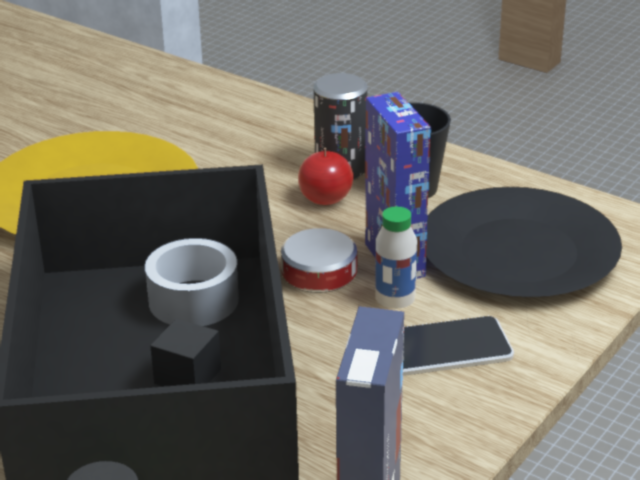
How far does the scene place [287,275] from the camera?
1.500m

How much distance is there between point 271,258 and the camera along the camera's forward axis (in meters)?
1.339

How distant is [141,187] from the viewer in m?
1.484

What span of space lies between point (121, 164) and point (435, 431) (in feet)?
2.055

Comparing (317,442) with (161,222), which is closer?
(317,442)

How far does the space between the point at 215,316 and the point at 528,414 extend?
1.141ft

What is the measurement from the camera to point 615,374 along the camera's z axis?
8.122ft

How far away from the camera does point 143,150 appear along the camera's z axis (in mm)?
1741

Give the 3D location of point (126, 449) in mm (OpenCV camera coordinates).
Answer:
(-170, 185, 1198)

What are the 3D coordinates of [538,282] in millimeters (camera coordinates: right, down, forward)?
(240, 47, 1497)

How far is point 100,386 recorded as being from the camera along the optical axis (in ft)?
4.466

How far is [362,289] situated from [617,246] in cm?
29.3

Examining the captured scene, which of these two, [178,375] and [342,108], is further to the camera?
[342,108]

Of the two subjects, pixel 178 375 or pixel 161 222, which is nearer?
pixel 178 375

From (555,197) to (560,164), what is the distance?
1.518 m

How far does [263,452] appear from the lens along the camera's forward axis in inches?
47.96

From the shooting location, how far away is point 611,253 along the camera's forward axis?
1.523 meters

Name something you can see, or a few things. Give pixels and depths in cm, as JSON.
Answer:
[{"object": "can", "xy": [341, 118], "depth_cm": 164.0}, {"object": "phone", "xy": [454, 345], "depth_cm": 140.0}]
